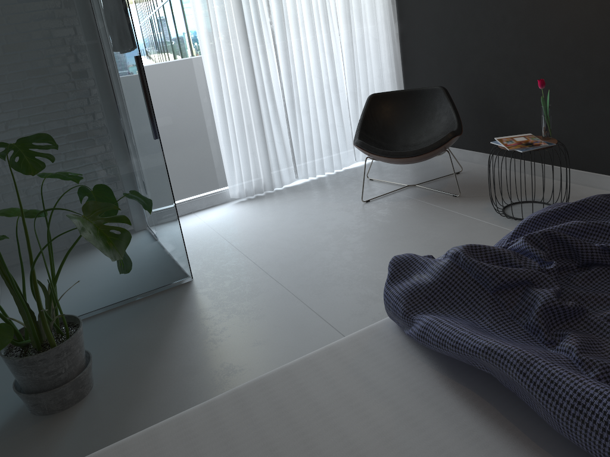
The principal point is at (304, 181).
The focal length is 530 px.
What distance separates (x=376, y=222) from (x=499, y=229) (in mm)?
763

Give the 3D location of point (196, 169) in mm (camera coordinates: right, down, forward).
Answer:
(-870, -99, 4211)

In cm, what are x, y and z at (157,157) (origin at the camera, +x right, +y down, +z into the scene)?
(-78, -13, 280)

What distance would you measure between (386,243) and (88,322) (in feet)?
5.52

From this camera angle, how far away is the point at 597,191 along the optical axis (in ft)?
11.0

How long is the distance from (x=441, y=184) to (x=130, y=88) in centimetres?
234

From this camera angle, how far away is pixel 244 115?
13.8 ft

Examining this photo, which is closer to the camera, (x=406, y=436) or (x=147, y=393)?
(x=406, y=436)

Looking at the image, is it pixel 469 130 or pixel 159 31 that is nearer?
pixel 159 31

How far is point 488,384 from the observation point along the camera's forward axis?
122 cm

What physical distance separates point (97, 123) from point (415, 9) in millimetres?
2943

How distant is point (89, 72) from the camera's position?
2565mm

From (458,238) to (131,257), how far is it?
1.83 meters

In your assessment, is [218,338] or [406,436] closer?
[406,436]

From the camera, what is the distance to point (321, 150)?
4.56m

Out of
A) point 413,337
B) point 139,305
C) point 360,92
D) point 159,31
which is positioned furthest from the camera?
point 360,92

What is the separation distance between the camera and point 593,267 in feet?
4.67

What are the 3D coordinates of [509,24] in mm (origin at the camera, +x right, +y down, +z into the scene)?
(1429, -1101, 3675)

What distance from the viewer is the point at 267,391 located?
1316mm

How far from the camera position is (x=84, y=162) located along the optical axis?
263 cm

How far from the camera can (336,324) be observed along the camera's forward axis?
7.73 feet

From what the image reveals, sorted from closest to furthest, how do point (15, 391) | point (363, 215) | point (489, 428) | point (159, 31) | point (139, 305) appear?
1. point (489, 428)
2. point (15, 391)
3. point (139, 305)
4. point (363, 215)
5. point (159, 31)

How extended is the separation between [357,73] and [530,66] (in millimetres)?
1485
